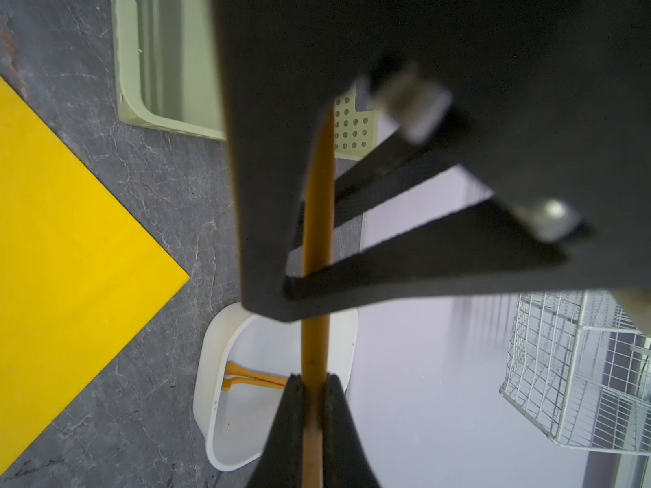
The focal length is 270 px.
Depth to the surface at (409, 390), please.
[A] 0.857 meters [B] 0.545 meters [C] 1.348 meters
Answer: B
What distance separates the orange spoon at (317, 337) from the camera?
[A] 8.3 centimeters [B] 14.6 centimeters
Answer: A
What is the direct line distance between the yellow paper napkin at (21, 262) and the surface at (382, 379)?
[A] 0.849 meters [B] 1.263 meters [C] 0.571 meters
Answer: C
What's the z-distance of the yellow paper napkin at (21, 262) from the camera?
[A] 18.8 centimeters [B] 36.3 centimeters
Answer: A
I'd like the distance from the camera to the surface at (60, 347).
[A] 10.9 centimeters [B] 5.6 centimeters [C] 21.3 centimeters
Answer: C
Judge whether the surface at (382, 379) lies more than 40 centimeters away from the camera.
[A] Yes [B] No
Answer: A
